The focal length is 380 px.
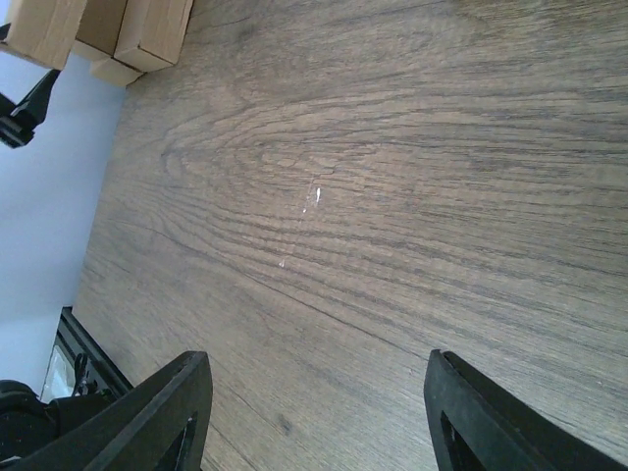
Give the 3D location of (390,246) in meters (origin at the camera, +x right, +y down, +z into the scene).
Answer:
(0.050, 0.007, 0.247)

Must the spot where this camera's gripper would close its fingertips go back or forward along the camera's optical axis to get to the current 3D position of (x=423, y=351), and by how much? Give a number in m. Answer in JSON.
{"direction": "forward", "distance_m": 0.125}

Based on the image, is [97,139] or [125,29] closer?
[125,29]

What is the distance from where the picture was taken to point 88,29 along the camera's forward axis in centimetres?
52.1

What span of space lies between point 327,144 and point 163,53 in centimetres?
33.7

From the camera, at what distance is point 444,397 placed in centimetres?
8.9

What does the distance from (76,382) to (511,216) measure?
59.3 centimetres

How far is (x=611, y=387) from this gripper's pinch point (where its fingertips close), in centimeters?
14.6

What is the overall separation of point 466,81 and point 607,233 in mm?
115

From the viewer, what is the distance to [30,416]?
1.263 ft

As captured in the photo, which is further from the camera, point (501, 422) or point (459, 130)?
point (459, 130)

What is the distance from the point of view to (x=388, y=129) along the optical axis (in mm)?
263

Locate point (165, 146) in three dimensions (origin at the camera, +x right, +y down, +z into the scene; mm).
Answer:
(-192, -116, 500)

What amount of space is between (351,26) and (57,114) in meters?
0.561

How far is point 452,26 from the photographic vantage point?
0.241 m

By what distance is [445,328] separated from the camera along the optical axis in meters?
0.214

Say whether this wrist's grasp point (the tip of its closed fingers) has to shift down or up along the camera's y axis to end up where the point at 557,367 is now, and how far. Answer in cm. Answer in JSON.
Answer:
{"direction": "down", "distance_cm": 2.7}

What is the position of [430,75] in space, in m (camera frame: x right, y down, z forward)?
(0.076, -0.104, 0.246)

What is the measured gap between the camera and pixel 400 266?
0.785 ft

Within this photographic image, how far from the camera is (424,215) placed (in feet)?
0.767

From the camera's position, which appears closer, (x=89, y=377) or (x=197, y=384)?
(x=197, y=384)

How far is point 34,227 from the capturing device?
64.0 cm

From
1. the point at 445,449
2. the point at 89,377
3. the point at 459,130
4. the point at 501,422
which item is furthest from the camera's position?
the point at 89,377

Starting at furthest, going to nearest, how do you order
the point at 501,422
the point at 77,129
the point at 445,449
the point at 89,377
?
the point at 77,129 > the point at 89,377 > the point at 445,449 > the point at 501,422

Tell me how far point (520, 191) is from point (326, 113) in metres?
0.163

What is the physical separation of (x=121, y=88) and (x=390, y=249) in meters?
0.651

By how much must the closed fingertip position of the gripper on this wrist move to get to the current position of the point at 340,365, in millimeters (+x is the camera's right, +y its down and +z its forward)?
(17, 53, 163)
